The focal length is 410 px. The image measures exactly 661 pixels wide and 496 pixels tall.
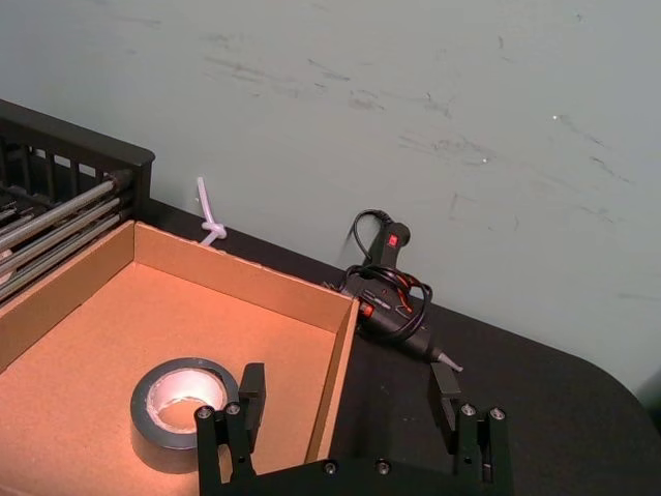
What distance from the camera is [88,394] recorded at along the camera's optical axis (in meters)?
0.242

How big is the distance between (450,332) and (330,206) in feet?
0.555

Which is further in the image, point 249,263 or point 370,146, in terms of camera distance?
point 370,146

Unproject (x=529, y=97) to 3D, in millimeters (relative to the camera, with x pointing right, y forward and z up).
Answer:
(159, 325, 120)

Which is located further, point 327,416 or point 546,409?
point 546,409

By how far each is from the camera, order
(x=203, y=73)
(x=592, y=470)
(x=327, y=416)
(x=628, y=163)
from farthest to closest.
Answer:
1. (x=203, y=73)
2. (x=628, y=163)
3. (x=592, y=470)
4. (x=327, y=416)

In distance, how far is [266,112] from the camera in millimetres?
377

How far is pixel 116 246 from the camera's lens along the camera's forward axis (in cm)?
31.7

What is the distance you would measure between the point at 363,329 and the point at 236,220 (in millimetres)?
188

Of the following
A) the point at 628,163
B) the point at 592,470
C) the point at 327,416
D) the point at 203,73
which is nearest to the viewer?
the point at 327,416

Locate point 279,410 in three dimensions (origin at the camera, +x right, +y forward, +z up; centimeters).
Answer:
(-3.4, 26.8, -10.8)

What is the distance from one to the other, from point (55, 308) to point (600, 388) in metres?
0.459

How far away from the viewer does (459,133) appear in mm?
349

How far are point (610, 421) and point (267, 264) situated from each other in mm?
336

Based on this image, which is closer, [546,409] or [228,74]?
[546,409]

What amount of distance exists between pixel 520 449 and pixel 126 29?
485 millimetres

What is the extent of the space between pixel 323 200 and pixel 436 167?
11.2 centimetres

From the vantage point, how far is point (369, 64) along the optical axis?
0.339 meters

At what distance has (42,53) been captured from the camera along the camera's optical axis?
0.407 m

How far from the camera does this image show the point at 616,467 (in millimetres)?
305

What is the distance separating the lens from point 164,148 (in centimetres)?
42.1

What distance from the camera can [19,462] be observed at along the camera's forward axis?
0.667ft

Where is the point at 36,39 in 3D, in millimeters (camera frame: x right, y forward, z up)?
(-289, 403, 205)
